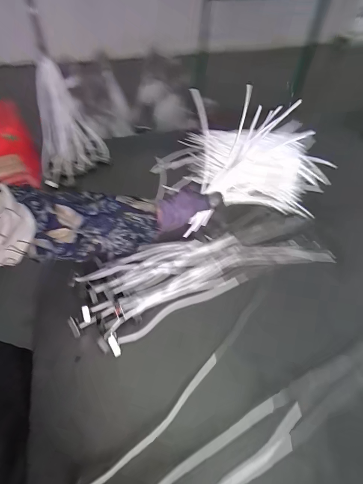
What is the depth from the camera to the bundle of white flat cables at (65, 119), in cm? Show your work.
Edge pixels: (47, 56), (55, 186)
Real span parallel to the image plane ≈ 32.8 cm
Span in the image = sqrt((55 - 47)^2 + (186 - 56)^2) = 130 px
Focal length ≈ 270 px
Distance from the camera = focal length * real span / span in the image = 270 * 32.8 / 130 = 68.1 cm
